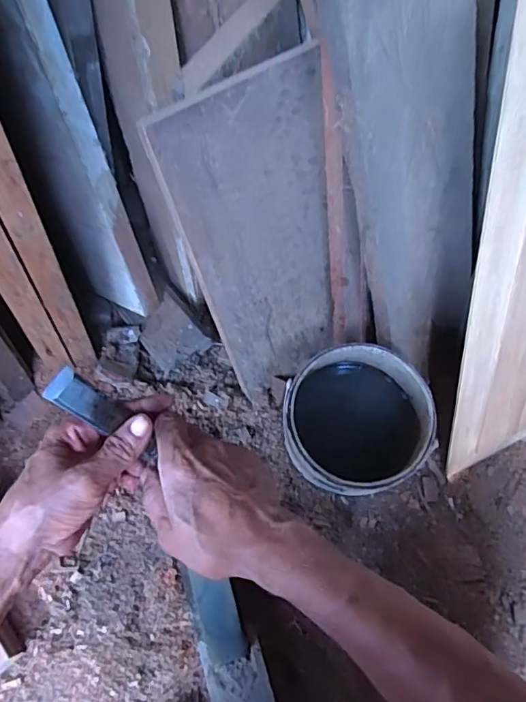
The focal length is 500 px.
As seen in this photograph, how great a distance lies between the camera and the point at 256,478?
1.251 ft

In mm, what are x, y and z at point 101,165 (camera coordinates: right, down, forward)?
(-209, -241, 644)

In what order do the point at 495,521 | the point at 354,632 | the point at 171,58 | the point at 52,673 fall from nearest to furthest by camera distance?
the point at 354,632 → the point at 171,58 → the point at 52,673 → the point at 495,521

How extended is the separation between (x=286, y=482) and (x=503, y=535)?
330 millimetres

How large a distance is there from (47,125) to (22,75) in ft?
0.19

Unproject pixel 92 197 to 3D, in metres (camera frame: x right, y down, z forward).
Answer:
(-0.226, -0.204, 0.658)

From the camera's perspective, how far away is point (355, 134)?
0.50 m

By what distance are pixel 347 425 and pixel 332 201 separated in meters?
0.31

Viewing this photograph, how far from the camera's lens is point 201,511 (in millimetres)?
348

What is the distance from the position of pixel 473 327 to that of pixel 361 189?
0.651 ft

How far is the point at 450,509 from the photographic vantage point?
746 mm

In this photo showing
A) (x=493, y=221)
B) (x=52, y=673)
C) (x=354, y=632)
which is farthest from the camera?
(x=52, y=673)

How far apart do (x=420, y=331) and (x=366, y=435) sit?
0.17 meters

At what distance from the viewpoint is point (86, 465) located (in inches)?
13.82

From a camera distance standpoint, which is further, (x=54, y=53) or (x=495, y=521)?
(x=495, y=521)

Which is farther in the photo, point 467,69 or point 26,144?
point 26,144

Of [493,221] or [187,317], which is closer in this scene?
[493,221]

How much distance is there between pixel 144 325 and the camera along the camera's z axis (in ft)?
2.77

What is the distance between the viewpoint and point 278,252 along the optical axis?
65.7 cm

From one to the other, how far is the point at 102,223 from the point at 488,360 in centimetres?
53.6

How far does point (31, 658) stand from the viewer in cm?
66.1

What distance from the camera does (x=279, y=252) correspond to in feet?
2.16

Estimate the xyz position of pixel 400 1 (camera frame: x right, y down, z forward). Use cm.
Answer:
(12.2, -31.1, 44.2)
